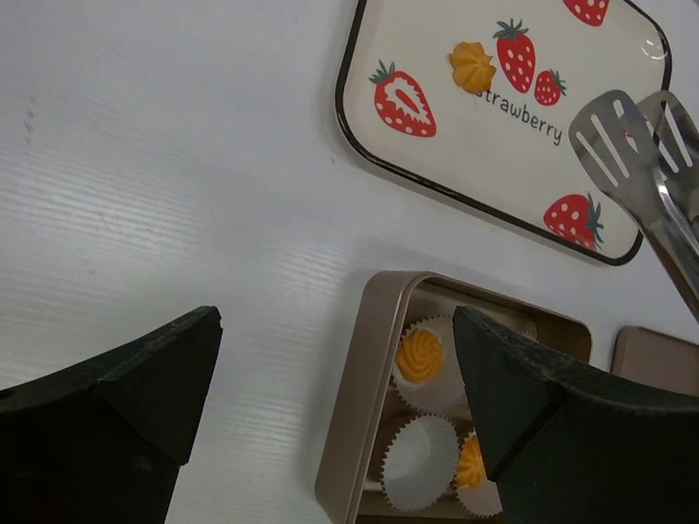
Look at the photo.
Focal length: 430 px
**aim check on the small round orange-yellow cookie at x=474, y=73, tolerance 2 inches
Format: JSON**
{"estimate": false}

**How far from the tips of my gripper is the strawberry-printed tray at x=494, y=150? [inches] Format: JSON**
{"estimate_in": 11.0}

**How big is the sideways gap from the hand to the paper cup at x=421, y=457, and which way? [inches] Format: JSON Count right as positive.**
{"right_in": 2.3}

